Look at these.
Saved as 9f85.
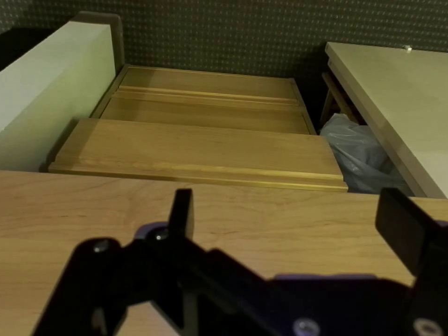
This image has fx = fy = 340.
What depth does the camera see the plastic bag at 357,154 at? 88.5 cm
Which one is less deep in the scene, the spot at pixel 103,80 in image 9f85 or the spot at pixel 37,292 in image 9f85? The spot at pixel 37,292 in image 9f85
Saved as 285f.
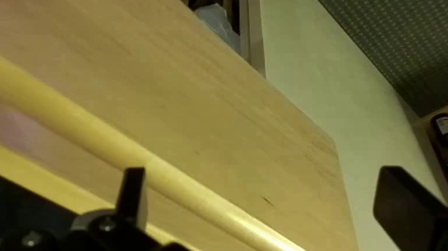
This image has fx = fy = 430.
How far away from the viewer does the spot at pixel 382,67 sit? 169.3 cm
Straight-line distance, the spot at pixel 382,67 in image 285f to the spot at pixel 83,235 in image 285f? 172.1 cm
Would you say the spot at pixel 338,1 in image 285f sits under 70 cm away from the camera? No
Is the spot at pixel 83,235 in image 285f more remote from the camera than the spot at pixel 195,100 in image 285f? No
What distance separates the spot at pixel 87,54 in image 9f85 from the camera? 95.9 cm
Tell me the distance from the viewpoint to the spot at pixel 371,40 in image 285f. 161.0 cm
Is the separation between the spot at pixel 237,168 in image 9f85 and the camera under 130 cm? Yes
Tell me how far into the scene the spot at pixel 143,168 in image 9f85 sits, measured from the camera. 70.9 cm
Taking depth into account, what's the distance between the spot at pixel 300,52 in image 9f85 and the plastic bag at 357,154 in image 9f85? 57.0 cm
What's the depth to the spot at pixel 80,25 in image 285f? 23.2 cm
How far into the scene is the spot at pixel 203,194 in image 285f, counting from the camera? 24.6 cm
